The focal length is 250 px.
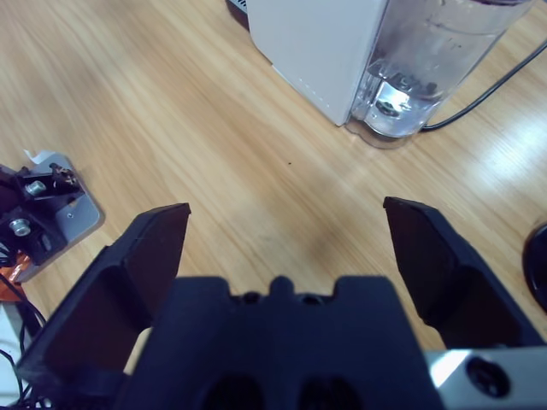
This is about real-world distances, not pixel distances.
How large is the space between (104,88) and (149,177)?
0.151 meters

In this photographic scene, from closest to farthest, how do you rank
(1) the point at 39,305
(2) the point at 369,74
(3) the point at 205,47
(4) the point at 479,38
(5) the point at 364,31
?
(4) the point at 479,38, (5) the point at 364,31, (2) the point at 369,74, (1) the point at 39,305, (3) the point at 205,47

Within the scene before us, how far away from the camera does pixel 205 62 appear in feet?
1.101

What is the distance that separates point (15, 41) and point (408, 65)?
55.4 cm

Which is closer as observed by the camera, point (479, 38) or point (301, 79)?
point (479, 38)

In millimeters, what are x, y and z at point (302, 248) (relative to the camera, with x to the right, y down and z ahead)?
(22, 32, 263)

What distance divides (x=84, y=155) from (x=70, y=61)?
6.34 inches

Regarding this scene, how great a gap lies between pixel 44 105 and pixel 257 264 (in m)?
0.350

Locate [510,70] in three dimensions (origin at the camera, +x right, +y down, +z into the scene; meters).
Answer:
(0.304, -0.194, 0.324)

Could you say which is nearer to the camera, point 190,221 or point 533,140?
point 190,221

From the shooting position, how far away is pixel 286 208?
275 millimetres

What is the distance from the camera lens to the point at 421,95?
0.707 ft

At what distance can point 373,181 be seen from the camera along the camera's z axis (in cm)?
28.3

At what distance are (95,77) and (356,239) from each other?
394 millimetres

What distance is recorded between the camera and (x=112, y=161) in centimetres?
29.5

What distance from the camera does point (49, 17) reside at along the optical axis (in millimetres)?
372

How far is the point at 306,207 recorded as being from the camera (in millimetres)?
275

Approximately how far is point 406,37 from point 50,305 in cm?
39.3

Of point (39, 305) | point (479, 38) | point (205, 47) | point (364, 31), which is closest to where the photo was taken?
point (479, 38)

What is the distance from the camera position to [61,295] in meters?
0.253

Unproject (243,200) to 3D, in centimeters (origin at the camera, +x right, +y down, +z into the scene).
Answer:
(-4.1, -1.9, 27.9)

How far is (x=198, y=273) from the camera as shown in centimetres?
25.7
